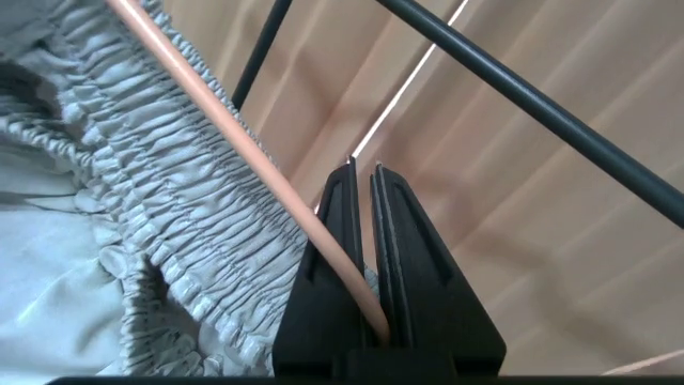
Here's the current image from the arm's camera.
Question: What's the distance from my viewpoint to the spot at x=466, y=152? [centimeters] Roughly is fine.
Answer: It's roughly 56 cm from the lens.

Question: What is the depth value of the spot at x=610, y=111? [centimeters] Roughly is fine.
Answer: Around 46 cm.

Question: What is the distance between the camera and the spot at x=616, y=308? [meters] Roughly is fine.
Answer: Somewhere near 0.53 m.

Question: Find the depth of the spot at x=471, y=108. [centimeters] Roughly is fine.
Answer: Around 53 cm.

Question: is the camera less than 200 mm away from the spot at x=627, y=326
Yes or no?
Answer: No

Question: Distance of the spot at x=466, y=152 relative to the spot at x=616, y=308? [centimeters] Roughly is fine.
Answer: About 33 cm apart.

